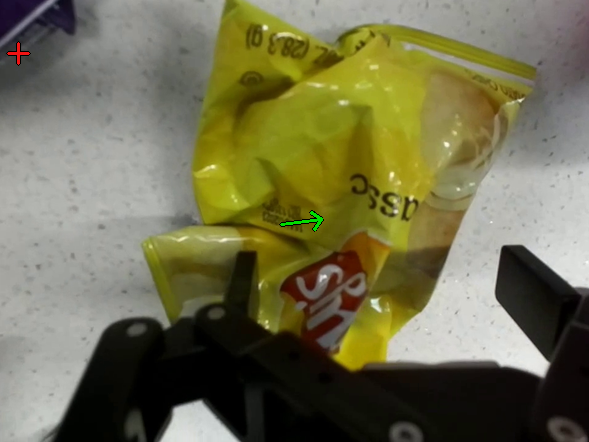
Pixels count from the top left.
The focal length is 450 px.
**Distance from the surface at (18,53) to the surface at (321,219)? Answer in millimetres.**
107 mm.

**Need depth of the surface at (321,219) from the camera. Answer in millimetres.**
140 mm.

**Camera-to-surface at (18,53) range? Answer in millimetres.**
139 mm.

